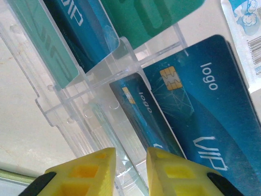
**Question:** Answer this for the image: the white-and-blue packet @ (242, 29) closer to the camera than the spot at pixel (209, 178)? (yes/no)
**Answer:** no

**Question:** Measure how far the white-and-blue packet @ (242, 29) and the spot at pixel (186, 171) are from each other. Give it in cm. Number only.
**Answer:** 17.2

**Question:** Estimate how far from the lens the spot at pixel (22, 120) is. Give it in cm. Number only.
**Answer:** 15.5

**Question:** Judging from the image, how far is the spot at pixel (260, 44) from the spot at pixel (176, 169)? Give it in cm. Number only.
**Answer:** 18.1

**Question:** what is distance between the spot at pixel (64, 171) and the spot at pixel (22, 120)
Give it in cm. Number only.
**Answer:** 12.0

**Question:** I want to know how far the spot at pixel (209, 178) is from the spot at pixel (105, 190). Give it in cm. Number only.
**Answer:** 4.1

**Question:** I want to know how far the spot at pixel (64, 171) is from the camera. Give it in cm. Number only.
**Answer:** 6.6

